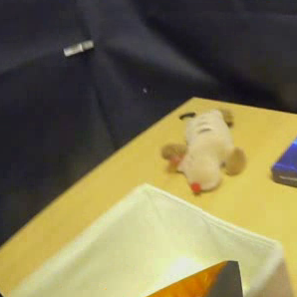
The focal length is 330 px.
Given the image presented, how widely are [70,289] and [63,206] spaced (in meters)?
0.389

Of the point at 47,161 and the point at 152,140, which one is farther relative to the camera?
the point at 47,161

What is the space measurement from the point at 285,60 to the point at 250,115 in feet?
0.621

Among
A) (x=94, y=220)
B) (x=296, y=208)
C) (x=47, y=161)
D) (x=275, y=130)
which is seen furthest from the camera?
(x=47, y=161)

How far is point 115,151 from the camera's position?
1.287m

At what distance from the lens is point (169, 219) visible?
1.213 ft

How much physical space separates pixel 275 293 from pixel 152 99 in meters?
0.986

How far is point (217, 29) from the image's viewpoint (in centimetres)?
81.9

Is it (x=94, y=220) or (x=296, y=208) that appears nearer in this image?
(x=296, y=208)

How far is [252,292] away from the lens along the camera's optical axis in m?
0.220

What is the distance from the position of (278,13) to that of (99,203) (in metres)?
0.630

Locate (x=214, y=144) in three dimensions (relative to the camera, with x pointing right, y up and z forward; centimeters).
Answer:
(12.8, 1.0, 62.3)

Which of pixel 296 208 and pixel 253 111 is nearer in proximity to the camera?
pixel 296 208

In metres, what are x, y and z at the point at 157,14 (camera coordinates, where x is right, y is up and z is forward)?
(-0.008, 0.453, 0.937)

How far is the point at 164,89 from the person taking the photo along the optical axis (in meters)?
1.101

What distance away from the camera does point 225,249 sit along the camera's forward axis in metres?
0.312

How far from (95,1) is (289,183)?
95.5 centimetres

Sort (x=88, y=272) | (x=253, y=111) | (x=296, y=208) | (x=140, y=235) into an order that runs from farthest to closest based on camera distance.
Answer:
(x=253, y=111) > (x=296, y=208) > (x=140, y=235) > (x=88, y=272)

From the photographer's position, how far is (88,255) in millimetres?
344

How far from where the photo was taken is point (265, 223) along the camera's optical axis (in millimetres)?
476

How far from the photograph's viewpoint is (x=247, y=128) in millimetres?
759

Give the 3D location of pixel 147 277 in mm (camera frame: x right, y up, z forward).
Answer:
(-18, -194, 421)

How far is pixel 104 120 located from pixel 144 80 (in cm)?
23.6
